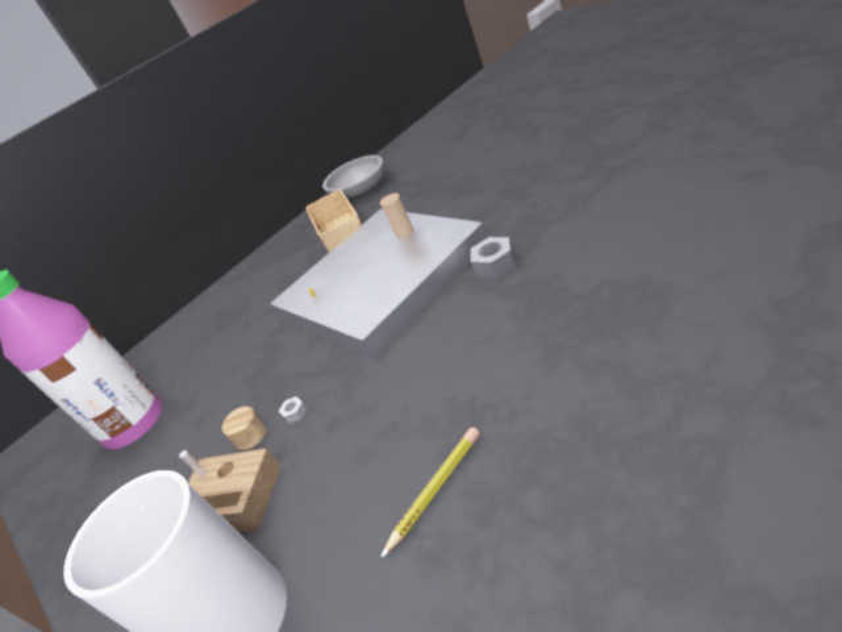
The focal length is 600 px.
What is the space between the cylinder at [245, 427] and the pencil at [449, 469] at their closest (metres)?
Approx. 0.178 m.
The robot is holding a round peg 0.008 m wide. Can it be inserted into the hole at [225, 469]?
Yes.
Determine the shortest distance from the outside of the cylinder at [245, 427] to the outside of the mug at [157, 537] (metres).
Approx. 0.088 m.
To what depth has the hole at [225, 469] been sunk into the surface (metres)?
Approx. 0.009 m.
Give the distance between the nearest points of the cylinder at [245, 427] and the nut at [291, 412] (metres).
Approx. 0.018 m.
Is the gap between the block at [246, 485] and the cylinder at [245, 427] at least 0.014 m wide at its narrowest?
Yes.
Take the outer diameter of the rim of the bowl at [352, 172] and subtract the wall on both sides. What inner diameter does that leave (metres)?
Approx. 0.083 m.
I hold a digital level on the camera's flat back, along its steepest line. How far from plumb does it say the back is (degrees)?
Approx. 35°.
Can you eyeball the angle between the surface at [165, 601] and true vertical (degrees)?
Approx. 0°.
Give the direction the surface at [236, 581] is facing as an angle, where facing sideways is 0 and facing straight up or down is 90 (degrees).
Approx. 0°.
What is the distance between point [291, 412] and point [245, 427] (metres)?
Approx. 0.040 m.
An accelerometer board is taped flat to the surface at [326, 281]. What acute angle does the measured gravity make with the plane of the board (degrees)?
Approx. 90°.
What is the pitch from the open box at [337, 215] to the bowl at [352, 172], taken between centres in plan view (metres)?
Approx. 0.120 m.
